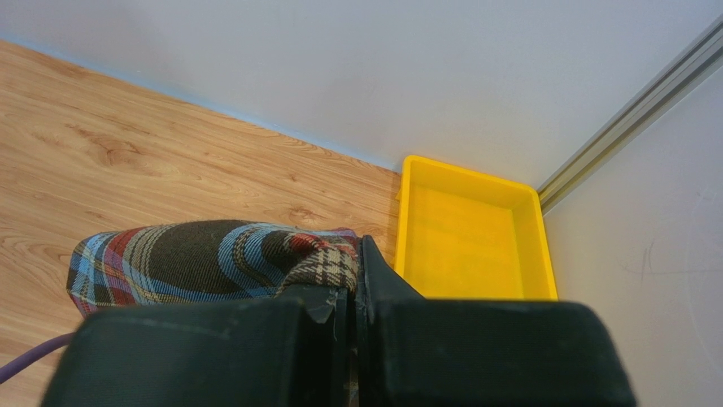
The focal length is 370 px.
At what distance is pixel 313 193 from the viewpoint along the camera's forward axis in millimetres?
612

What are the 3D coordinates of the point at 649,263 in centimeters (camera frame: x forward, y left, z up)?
(41.8, -33.9, -7.1)

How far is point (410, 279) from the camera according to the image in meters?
0.559

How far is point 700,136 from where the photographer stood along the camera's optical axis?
406 mm

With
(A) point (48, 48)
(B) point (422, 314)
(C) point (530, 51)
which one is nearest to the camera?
(B) point (422, 314)

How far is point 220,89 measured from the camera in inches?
24.92

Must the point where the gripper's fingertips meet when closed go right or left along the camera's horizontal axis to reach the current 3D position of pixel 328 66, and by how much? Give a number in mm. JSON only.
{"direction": "left", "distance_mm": 42}

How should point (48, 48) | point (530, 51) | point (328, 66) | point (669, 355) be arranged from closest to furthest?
point (669, 355) < point (530, 51) < point (328, 66) < point (48, 48)

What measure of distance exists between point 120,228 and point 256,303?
1.875ft

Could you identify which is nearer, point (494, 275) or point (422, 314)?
point (422, 314)

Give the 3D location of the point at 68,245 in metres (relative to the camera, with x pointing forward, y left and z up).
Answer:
(0.476, 0.382, -0.057)

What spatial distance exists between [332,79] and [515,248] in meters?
0.423

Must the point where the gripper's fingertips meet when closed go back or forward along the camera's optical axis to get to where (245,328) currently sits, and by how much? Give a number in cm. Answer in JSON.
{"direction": "back", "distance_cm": 11.7}

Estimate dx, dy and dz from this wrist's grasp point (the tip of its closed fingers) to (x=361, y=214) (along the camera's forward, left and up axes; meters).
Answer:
(0.460, -0.008, -0.003)

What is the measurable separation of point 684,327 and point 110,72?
0.906 meters

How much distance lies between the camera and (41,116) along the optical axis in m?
0.579

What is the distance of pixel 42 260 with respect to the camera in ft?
1.507

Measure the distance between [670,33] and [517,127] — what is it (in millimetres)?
200

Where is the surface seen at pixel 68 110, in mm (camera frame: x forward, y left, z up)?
(596, 478, 152)

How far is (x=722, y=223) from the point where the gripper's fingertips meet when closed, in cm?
41.6

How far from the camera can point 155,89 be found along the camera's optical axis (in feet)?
2.172

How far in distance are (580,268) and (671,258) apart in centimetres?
13.5

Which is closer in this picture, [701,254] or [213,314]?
[213,314]

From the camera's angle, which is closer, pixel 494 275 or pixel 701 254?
pixel 701 254

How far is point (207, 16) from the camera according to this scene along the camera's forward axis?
528mm

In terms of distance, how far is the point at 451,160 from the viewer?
2.103 feet

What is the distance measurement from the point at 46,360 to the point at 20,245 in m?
0.161
